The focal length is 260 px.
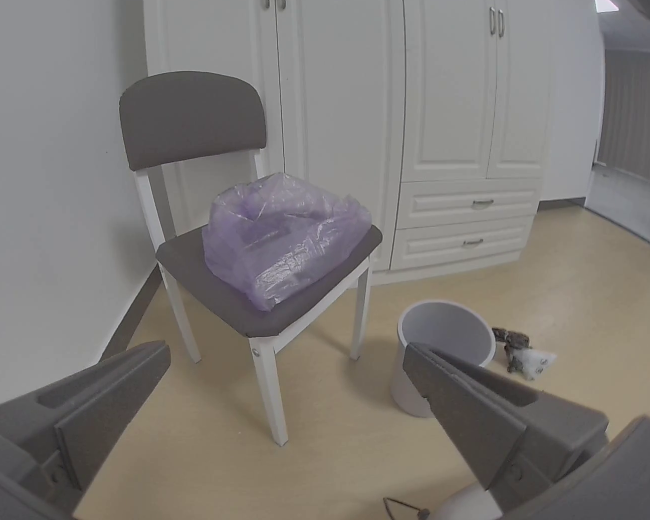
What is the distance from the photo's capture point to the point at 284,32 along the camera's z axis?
54.8 cm

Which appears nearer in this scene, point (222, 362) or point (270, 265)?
point (270, 265)

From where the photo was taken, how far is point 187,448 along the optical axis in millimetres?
515

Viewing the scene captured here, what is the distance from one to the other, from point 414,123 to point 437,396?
0.880 meters

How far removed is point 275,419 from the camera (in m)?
0.479

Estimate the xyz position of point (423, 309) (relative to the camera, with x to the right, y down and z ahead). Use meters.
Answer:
(0.256, 0.132, 0.668)

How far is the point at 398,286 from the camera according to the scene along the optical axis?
3.631 feet

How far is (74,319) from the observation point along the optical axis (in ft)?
1.643

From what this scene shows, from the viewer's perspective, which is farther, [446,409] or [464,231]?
[464,231]

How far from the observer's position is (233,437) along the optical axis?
563mm

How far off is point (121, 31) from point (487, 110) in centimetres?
145.1

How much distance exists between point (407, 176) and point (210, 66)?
724mm

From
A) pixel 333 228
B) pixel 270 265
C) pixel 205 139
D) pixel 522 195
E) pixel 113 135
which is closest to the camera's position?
pixel 270 265

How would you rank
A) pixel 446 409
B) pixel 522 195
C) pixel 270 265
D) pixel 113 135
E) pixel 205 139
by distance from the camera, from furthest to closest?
1. pixel 522 195
2. pixel 113 135
3. pixel 205 139
4. pixel 270 265
5. pixel 446 409

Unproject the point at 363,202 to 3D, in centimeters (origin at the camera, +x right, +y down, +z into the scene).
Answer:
(13.6, -19.7, 88.6)

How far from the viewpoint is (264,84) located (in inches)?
24.34

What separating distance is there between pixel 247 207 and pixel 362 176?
471 millimetres

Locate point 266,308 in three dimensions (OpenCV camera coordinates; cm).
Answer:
(-7.1, 6.2, 31.9)

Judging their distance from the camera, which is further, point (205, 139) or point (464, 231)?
point (464, 231)

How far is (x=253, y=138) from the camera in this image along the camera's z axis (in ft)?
2.068

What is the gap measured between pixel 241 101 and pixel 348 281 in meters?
0.515

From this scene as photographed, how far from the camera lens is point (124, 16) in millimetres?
542

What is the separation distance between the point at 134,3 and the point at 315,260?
1.283 meters
